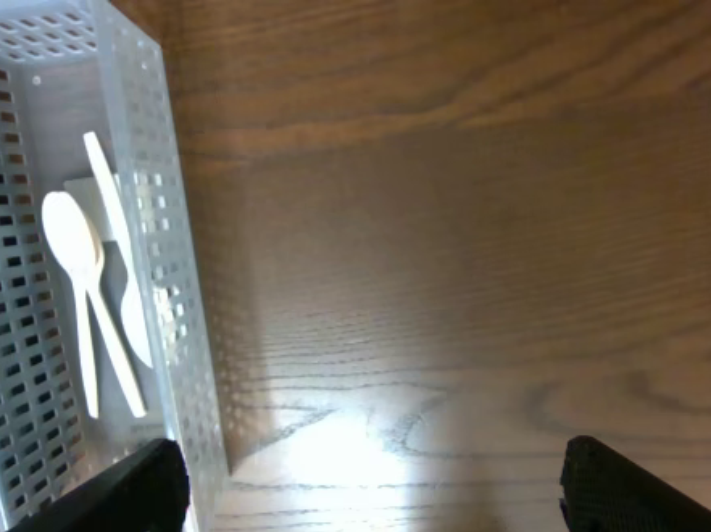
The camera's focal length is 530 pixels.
After going 0.38 meters forward, am I still short of the white basket seen at <20, 73>? -> Nope
After going 0.43 meters forward, am I still short of the white spoon seen at <73, 241>? -> Nope
Calculate the gripper-frame translation, excluding approach, that aligns the gripper with the white basket seen at <20, 73>. Answer in a sentence. -> In its own frame, the gripper should go toward the white basket seen at <20, 73> by 0.234 meters to the left and 0.058 meters up.
If you want to line up with the white spoon seen at <73, 241>, is it a left or a right move? Answer in a sentence. -> With respect to the fingers, the white spoon seen at <73, 241> is located on the left.
